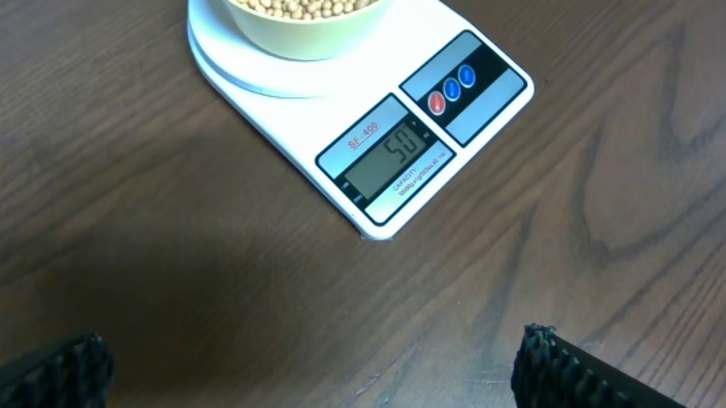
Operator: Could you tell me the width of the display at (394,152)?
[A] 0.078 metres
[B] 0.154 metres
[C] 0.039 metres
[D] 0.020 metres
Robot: D
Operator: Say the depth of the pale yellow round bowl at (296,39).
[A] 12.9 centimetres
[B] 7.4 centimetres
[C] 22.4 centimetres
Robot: C
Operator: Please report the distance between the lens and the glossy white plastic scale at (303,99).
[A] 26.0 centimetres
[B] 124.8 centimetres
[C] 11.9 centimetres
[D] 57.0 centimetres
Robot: A
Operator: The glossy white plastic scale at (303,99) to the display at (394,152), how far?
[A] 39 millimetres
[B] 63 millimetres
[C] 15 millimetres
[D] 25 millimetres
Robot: B
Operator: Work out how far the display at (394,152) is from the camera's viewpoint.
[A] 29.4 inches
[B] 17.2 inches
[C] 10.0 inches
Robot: C
